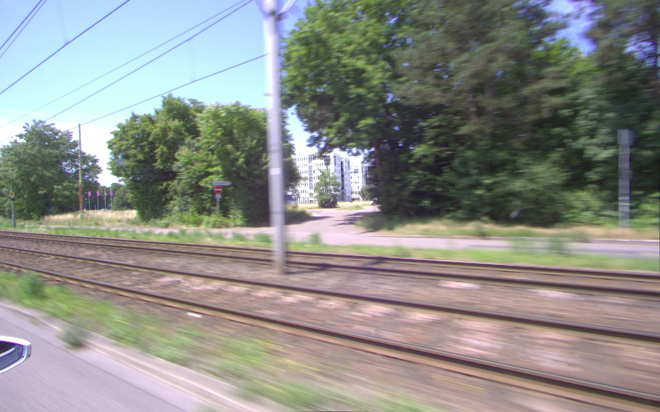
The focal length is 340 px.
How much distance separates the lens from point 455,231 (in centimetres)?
1542

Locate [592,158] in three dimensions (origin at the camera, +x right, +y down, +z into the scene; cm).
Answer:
(1047, -207, 1350)

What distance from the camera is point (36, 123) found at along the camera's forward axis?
1722 inches

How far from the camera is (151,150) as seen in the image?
30.4 m

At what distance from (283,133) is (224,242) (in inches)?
302

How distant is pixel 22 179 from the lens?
4220 cm

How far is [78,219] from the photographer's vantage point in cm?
3937

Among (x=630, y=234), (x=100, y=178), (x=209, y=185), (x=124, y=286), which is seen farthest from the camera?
(x=100, y=178)

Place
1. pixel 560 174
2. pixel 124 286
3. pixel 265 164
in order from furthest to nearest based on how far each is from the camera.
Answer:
pixel 265 164
pixel 560 174
pixel 124 286

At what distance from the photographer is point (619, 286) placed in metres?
6.11

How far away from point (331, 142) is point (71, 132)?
4317 cm

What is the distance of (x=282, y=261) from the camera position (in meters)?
7.34

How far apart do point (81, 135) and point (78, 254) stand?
37.4 meters

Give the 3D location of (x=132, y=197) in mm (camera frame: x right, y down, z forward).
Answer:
(-19251, -1343, 32806)

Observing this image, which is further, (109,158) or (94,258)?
(109,158)

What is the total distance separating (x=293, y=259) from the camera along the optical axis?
9964mm

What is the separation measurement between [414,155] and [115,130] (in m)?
26.8

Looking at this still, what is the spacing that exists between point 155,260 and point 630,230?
16427 mm

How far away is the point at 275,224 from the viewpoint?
290 inches

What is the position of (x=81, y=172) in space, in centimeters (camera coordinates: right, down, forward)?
(-3025, -468, 4102)

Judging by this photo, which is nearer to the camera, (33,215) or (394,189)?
(394,189)

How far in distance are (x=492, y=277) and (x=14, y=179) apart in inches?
2324

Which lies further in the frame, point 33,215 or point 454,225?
point 33,215
